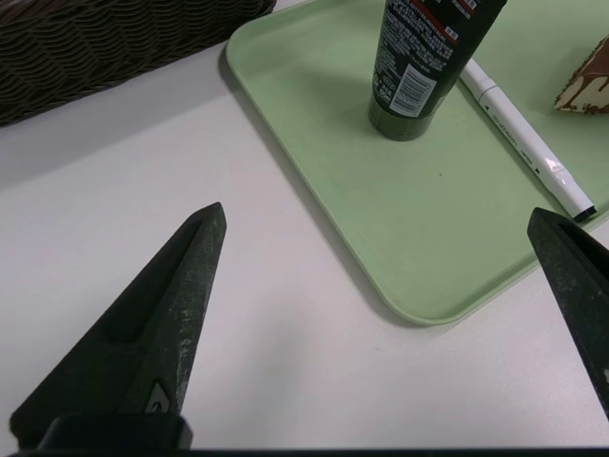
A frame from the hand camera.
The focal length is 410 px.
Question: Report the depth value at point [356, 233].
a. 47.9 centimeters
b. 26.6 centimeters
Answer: b. 26.6 centimeters

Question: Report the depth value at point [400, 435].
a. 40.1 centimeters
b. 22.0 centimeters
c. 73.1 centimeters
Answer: b. 22.0 centimeters

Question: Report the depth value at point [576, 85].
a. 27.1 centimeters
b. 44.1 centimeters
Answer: a. 27.1 centimeters

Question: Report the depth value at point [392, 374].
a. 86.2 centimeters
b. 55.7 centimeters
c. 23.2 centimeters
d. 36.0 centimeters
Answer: c. 23.2 centimeters

